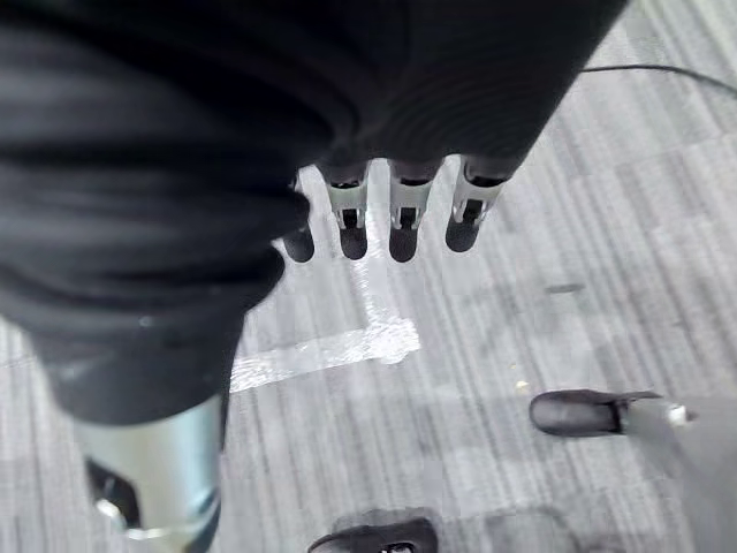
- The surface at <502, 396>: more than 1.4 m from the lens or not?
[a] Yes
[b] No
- [b] No
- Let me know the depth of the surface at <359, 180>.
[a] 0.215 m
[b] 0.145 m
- [b] 0.145 m
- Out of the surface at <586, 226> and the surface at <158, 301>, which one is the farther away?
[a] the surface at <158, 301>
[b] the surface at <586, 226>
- [b] the surface at <586, 226>
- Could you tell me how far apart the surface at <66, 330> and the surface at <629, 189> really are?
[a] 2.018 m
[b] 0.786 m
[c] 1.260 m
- [b] 0.786 m
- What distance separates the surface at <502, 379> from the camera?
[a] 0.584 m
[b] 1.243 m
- [a] 0.584 m
